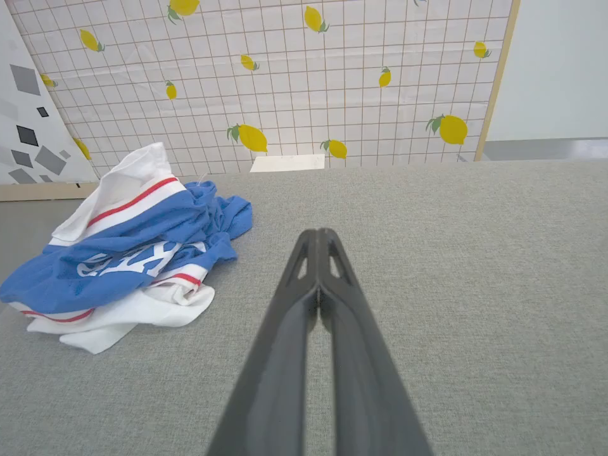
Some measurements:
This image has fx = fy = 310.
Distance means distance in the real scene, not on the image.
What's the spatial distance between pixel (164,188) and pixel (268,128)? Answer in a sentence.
Taking depth into account, pixel (164,188) and pixel (268,128) are 70.5 centimeters apart.
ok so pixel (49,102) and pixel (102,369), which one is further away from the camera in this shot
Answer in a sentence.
Of the two, pixel (49,102) and pixel (102,369), the farther is pixel (49,102).
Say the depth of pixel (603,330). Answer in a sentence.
The camera is separated from pixel (603,330) by 20.9 centimeters.
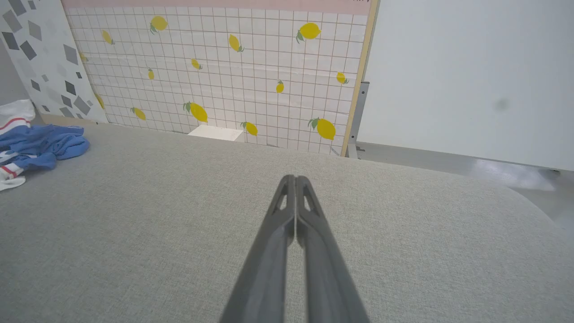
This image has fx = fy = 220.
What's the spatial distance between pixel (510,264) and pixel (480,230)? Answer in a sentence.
Taking depth into account, pixel (510,264) and pixel (480,230) are 5.2 centimeters apart.
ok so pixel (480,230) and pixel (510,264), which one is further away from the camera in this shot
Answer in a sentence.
Of the two, pixel (480,230) and pixel (510,264), the farther is pixel (480,230).
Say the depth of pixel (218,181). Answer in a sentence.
The camera is separated from pixel (218,181) by 35.3 centimeters.
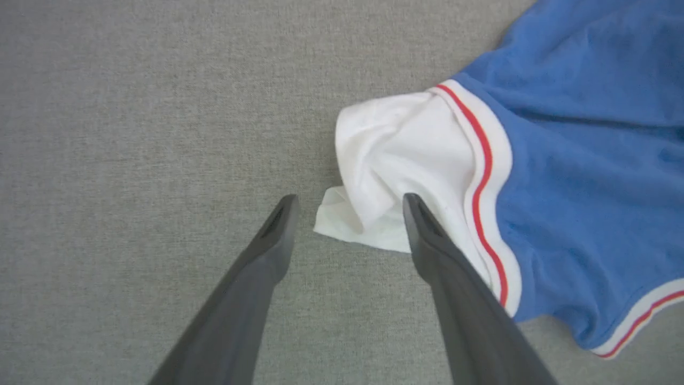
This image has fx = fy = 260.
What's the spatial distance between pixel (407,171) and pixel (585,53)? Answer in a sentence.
Taking depth into account, pixel (407,171) and pixel (585,53) are 15.1 centimeters apart.
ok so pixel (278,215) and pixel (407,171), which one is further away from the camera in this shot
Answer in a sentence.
Of the two, pixel (278,215) and pixel (407,171), the farther is pixel (407,171).
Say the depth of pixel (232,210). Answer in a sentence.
The camera is separated from pixel (232,210) by 14.9 centimeters.
